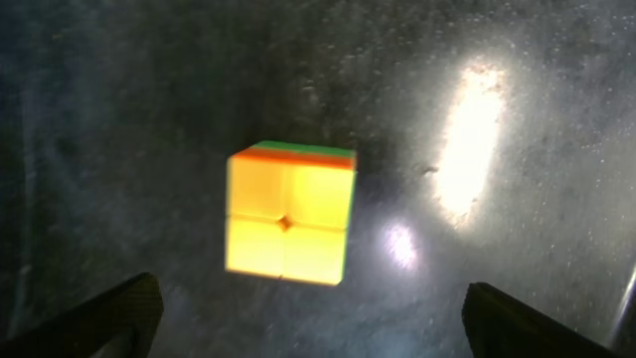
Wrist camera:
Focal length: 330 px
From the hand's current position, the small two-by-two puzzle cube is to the left.
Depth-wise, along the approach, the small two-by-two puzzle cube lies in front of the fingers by 4.1 cm.
